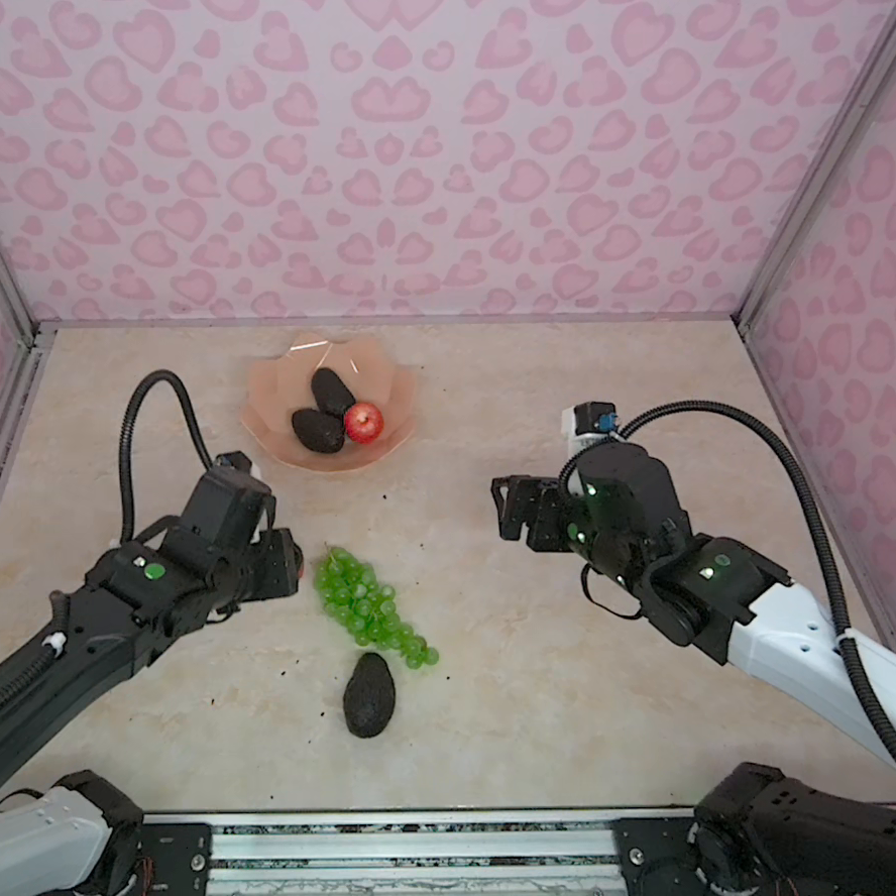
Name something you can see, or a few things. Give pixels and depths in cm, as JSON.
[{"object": "green fake grape bunch", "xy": [345, 584], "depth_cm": 90.7}]
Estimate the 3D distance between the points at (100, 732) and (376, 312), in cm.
73.4
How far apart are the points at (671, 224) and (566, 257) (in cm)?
15.7
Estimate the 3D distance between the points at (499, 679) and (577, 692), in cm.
8.8
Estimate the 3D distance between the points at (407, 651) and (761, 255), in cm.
82.8
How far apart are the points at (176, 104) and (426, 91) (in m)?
0.327
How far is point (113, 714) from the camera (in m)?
0.849
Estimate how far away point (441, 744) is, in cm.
82.4
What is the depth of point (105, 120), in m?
1.000
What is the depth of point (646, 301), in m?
1.244
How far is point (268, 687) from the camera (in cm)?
86.6
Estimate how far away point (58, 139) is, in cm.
102.1
